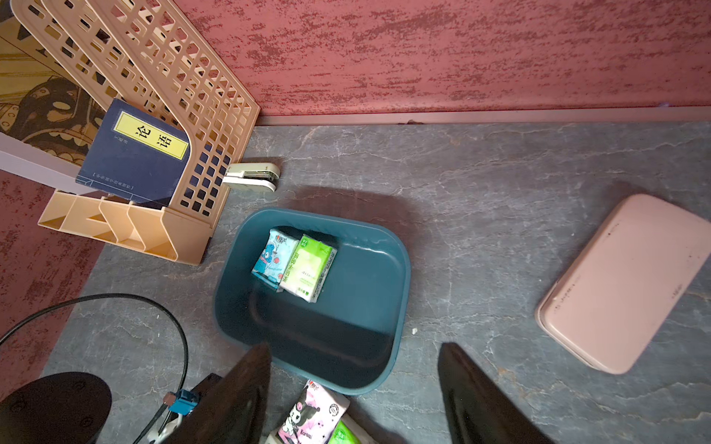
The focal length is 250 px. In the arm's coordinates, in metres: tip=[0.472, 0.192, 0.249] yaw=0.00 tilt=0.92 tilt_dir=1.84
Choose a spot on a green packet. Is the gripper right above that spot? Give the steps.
Green packet: pixel (307, 269)
Where the gripper would land: (414, 342)
Error right in the image: about -0.130 m
Error up in the image: about 0.082 m
Image right, in the arm's axes = (cos(yaw), sin(yaw)) = (cos(0.00), sin(0.00)) = (1.000, 0.000)
Image up, in the arm's axes = (-sin(yaw), cos(yaw)) = (0.000, 1.000)
Move = error right * image right + error up * image up = -0.130 * (1.000, 0.000) + 0.082 * (0.000, 1.000) = (-0.130, 0.082) m
Target = tip + move = (0.472, 0.192) + (-0.130, 0.082) = (0.342, 0.274) m
Length of the move = sqrt((-0.130)^2 + 0.082^2) = 0.154 m
Lined up (within 0.02 m)? 0.154 >= 0.02, so no
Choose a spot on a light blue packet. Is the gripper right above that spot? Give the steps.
Light blue packet: pixel (274, 255)
Where the gripper would land: (414, 342)
Error right in the image: about -0.181 m
Error up in the image: about 0.102 m
Image right, in the arm's axes = (cos(yaw), sin(yaw)) = (cos(0.00), sin(0.00)) = (1.000, 0.000)
Image up, in the arm's axes = (-sin(yaw), cos(yaw)) = (0.000, 1.000)
Move = error right * image right + error up * image up = -0.181 * (1.000, 0.000) + 0.102 * (0.000, 1.000) = (-0.181, 0.102) m
Target = tip + move = (0.472, 0.192) + (-0.181, 0.102) = (0.291, 0.294) m
Length of the move = sqrt((-0.181)^2 + 0.102^2) = 0.208 m
Lined up (within 0.02 m)? 0.208 >= 0.02, so no
